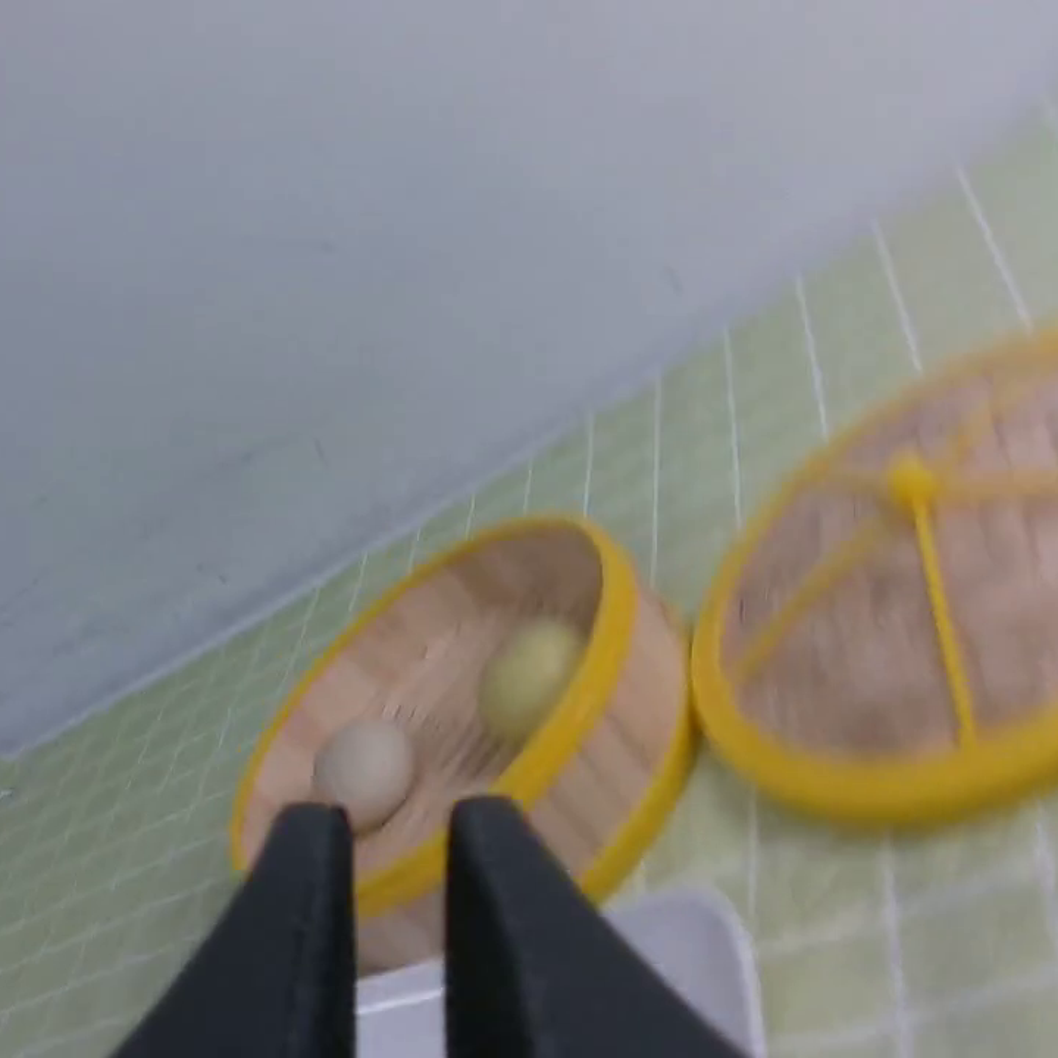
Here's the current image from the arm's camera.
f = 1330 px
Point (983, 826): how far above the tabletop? approximately 0.0 cm
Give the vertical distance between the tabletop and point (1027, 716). approximately 1.8 cm
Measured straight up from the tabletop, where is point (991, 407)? approximately 3.5 cm
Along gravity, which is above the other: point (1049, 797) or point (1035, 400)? point (1035, 400)
